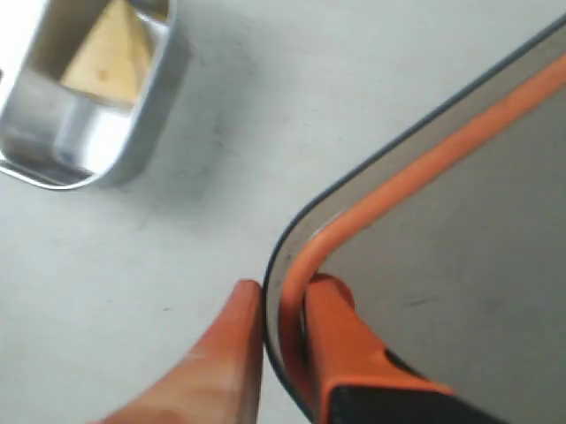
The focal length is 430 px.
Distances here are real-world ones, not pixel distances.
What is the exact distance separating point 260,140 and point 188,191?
6.1 centimetres

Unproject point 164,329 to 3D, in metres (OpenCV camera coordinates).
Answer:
(-0.078, 0.091, 0.292)

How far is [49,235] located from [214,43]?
0.580 ft

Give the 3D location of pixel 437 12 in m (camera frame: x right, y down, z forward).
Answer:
(0.106, -0.124, 0.301)

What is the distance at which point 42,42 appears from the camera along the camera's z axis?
0.907ft

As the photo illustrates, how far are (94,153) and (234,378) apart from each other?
0.899ft

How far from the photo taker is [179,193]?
30.1cm

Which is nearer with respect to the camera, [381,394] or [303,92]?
[381,394]

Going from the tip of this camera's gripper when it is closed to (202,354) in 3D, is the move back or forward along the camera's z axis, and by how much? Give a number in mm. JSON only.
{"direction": "back", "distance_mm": 40}

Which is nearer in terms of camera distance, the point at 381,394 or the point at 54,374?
the point at 381,394

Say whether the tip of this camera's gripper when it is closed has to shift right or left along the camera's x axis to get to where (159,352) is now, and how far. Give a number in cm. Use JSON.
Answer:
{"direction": "left", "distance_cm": 8.2}

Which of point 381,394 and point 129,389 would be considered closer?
point 381,394

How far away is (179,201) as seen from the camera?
11.85 inches

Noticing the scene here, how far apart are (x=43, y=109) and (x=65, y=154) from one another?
0.033 meters

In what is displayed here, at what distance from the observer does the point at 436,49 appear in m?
0.298

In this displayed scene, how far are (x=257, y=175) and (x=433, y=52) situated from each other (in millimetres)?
146

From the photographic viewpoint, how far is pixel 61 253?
0.303 m

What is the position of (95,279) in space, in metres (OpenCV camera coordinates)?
(-0.127, 0.059, 0.299)

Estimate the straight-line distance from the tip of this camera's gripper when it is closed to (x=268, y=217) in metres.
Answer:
0.177

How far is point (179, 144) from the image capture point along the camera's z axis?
0.306m

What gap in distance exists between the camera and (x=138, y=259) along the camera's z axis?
0.299 m

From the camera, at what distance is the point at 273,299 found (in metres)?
0.110

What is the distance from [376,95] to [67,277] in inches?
9.65

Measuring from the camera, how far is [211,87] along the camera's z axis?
0.308 metres

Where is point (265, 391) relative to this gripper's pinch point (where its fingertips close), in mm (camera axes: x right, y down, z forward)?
(-12, 94, 161)
